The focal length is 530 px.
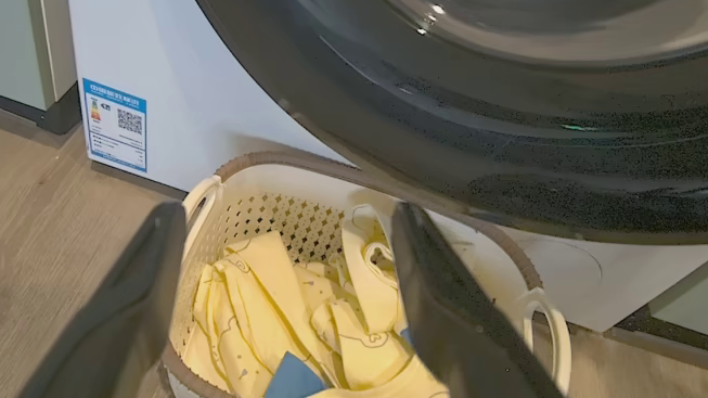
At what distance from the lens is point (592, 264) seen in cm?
53.6

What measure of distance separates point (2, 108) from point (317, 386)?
1.696ft

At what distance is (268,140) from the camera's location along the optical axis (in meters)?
0.490

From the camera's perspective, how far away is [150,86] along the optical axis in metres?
0.464

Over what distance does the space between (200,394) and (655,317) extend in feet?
1.505

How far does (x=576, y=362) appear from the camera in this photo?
2.020ft

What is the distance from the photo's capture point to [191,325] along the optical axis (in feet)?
1.559

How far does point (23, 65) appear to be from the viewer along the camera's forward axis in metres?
0.472

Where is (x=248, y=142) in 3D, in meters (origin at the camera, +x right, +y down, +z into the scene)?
(-0.100, -0.053, 0.497)

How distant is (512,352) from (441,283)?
0.047 feet

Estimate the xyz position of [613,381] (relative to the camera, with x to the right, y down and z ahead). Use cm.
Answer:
(27.1, 19.1, 61.4)

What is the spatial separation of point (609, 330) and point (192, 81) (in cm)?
53.4

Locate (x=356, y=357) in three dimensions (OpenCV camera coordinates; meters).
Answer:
(0.000, 0.121, 0.426)

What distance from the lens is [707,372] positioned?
2.196 ft

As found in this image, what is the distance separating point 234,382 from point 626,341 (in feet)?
1.481

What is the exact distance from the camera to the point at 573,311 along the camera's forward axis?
1.979ft

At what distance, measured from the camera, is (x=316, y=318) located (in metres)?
0.456
